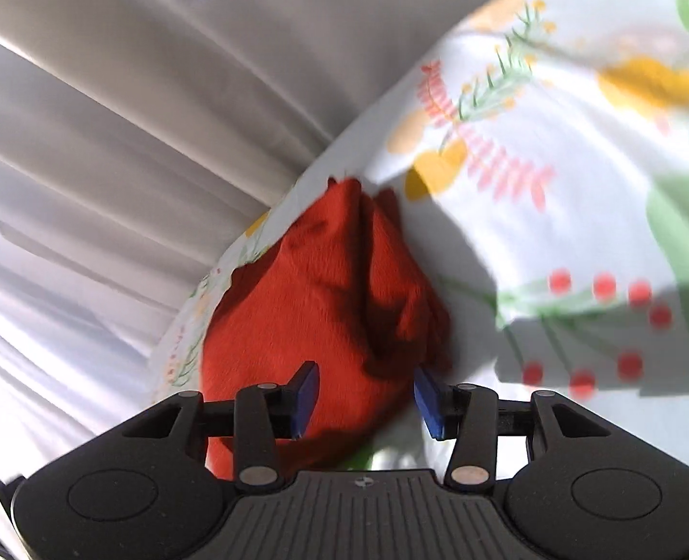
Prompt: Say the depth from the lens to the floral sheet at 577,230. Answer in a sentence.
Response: The floral sheet at 577,230 sits 15 cm from the camera.

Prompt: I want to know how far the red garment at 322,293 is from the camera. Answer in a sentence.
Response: The camera's distance to the red garment at 322,293 comes out to 22 cm.

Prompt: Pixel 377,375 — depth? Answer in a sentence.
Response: The distance between the lens and pixel 377,375 is 17 cm.

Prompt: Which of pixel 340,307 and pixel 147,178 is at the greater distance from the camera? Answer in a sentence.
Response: In terms of distance to the camera, between pixel 340,307 and pixel 147,178 the larger belongs to pixel 147,178.

